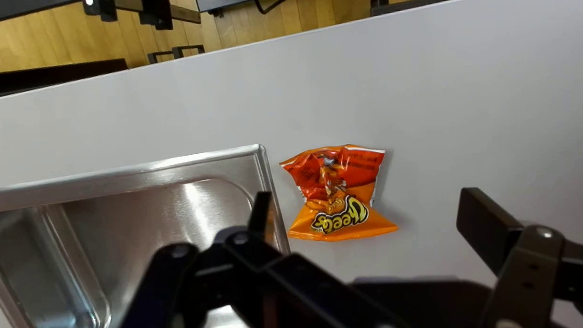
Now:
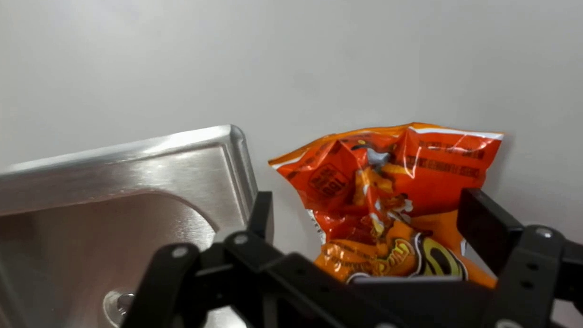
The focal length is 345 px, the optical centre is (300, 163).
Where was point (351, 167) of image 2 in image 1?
[317, 166]
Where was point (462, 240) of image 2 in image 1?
[370, 200]
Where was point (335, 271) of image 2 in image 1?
[310, 212]
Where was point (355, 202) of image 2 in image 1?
[319, 182]
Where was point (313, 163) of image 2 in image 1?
[300, 164]
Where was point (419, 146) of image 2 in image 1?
[349, 156]
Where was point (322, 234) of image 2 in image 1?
[305, 197]
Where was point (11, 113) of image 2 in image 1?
[139, 137]
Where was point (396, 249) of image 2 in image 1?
[336, 201]
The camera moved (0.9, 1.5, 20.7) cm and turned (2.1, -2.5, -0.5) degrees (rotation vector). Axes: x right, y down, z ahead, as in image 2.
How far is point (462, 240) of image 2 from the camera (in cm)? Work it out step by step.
Same point in image 1: (370, 200)
Lens distortion: small
Without the rotation = (370, 200) rotated by (-2.1, 2.5, 0.5) degrees = (386, 214)
Shift in x = 386 − 462 = -76 px
Pixels from centre = 386 − 300 = 86 px
Depth = (focal length × move right − pixels from centre × move ahead) / shift = (345 × 0.9 − 86 × 20.7) / (-76) = (310.5 − 1780.2) / (-76) = -1469.7 / (-76) = 19.3 cm
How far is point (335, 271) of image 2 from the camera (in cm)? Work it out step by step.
Same point in image 1: (310, 212)
Lens distortion: small
Without the rotation = (310, 212) rotated by (-2.1, 2.5, 0.5) degrees = (325, 225)
Shift in y = 225 − 271 = -46 px
Pixels from centre = 225 − 163 = 62 px
Depth = (focal length × move down − pixels from centre × move ahead) / shift = (345 × 1.5 − 62 × 20.7) / (-46) = (517.5 − 1283.4) / (-46) = -765.9 / (-46) = 16.6 cm
